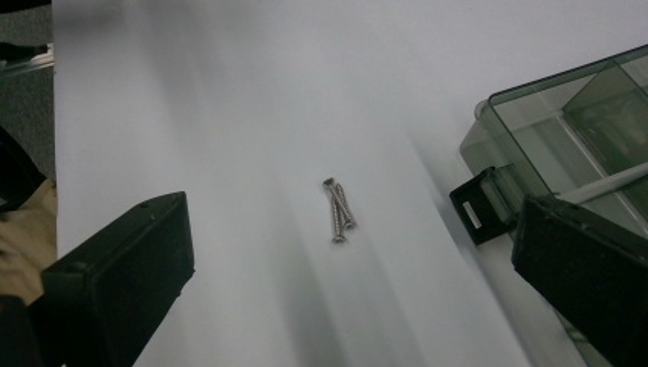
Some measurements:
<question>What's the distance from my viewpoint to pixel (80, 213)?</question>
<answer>Looking through the camera, pixel (80, 213) is about 17.1 cm away.</answer>
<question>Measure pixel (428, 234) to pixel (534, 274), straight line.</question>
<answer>The straight-line distance between pixel (428, 234) and pixel (534, 274) is 7.8 cm.</answer>
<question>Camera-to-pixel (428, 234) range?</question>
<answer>The camera sees pixel (428, 234) at a depth of 15.9 cm.</answer>
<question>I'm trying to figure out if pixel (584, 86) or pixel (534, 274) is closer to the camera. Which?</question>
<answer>Looking at pixel (584, 86) and pixel (534, 274), the camera sits closer to pixel (534, 274).</answer>
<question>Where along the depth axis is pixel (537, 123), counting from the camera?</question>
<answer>Pixel (537, 123) appears at a camera distance of 18.0 cm.</answer>
